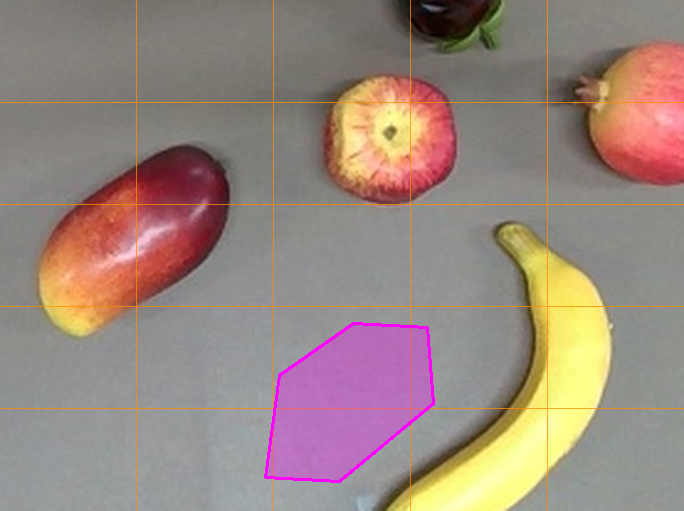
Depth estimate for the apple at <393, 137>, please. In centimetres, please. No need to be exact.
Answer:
50 centimeters.
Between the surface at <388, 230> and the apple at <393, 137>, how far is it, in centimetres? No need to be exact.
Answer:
7 centimeters.
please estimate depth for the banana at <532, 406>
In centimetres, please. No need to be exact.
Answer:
52 centimeters.
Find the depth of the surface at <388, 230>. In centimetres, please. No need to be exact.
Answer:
55 centimeters.
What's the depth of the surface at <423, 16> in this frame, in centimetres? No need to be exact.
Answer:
53 centimeters.
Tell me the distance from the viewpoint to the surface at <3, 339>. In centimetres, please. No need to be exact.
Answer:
53 centimeters.
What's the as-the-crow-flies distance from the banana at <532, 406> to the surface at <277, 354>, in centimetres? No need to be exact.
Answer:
14 centimeters.
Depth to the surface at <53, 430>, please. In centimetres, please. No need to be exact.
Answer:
53 centimeters.
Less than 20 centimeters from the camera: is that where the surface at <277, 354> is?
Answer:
No.
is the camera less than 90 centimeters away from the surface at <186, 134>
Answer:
Yes.
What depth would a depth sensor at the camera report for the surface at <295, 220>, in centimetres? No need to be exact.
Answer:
55 centimeters.
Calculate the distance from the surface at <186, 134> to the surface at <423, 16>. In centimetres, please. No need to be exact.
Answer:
15 centimeters.
